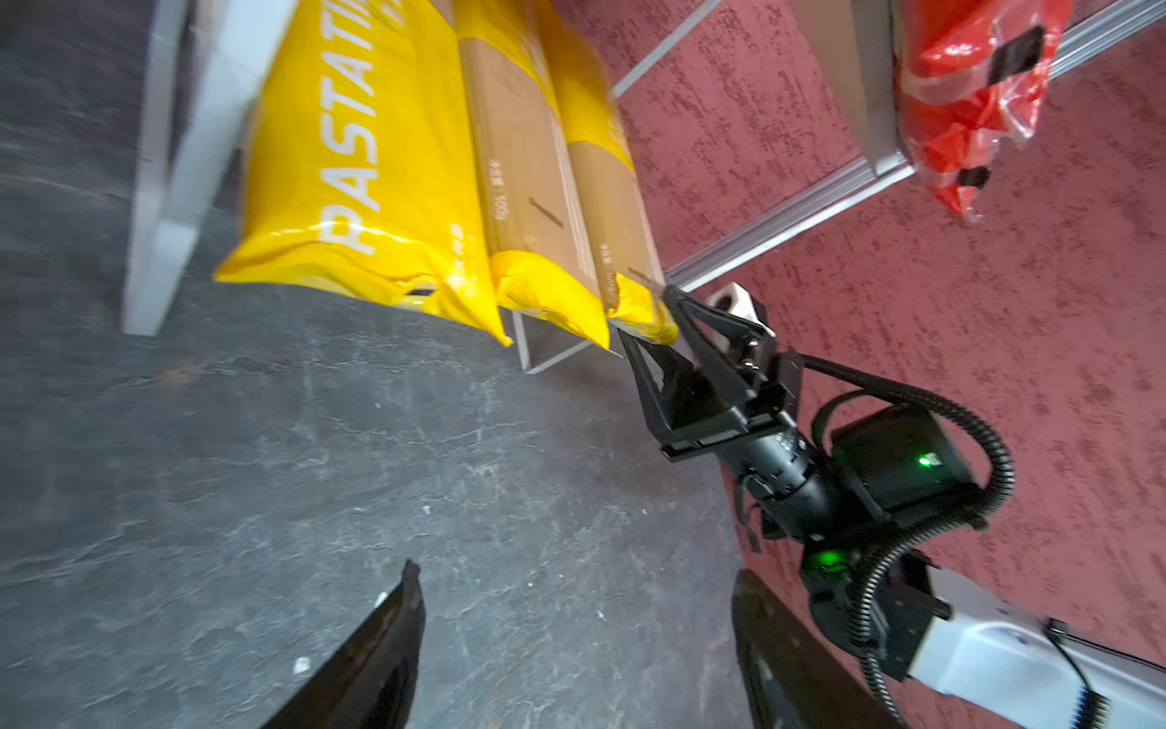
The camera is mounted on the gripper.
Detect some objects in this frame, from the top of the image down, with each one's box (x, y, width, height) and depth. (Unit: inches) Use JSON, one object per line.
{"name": "red plastic bag", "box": [895, 0, 176, 219], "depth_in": 5.1}
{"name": "white metal rack", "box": [122, 0, 1044, 374], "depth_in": 4.3}

